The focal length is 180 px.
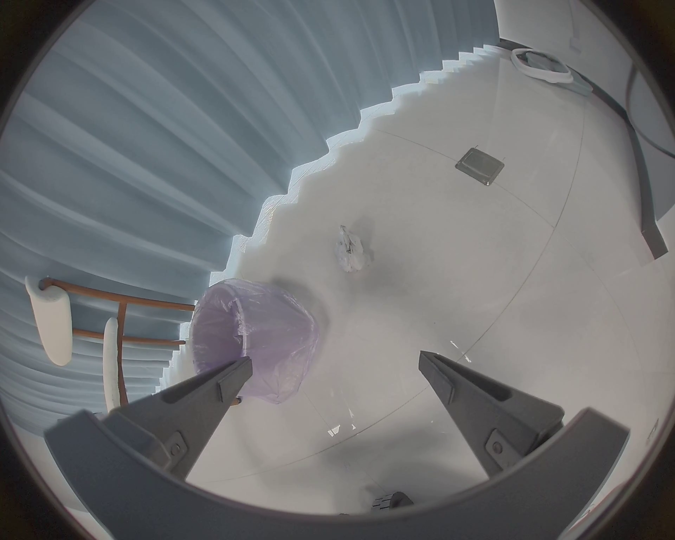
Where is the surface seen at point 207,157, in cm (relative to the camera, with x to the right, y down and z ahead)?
(-42.5, -36.8, 45.8)

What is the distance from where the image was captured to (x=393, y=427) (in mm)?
335

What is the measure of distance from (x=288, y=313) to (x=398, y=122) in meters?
0.790

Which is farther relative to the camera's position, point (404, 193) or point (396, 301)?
point (404, 193)

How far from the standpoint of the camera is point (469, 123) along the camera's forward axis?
452 millimetres

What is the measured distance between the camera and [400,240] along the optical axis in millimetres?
460

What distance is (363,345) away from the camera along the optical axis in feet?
1.403

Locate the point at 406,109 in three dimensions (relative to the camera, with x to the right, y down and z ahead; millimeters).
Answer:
(295, -679, 587)

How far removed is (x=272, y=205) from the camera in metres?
0.733

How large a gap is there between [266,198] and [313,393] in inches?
28.94

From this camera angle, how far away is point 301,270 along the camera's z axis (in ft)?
1.883

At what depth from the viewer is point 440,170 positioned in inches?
18.13

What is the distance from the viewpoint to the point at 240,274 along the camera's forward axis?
715mm

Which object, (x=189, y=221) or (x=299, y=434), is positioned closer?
(x=299, y=434)

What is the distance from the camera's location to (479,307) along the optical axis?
33.9cm

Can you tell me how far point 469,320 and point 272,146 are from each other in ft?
2.663

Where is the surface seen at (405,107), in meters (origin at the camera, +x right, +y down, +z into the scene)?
(0.294, -0.706, 0.597)

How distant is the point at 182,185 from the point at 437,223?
2.396 ft

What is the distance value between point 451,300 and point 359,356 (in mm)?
256

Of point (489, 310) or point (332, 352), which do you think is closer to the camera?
point (489, 310)

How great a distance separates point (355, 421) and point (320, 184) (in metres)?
0.767

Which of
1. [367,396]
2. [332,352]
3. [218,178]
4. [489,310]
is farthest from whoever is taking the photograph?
[218,178]

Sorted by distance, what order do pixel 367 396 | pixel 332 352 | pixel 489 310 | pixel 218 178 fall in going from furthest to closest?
1. pixel 218 178
2. pixel 332 352
3. pixel 367 396
4. pixel 489 310
